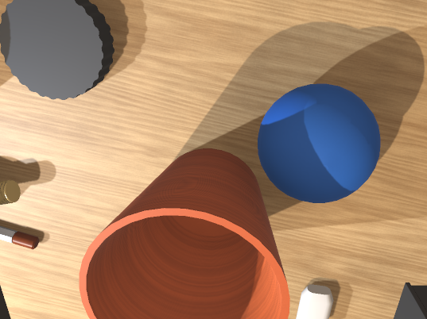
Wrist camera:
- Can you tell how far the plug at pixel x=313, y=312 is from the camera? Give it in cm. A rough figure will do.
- 26 cm
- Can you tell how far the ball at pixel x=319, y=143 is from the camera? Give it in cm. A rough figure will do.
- 17 cm
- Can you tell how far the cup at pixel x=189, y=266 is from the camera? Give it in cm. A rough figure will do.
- 23 cm
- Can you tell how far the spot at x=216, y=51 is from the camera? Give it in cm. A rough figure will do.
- 21 cm
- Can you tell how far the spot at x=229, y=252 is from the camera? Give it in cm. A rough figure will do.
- 24 cm
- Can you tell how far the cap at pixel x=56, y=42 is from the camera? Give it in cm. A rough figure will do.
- 20 cm
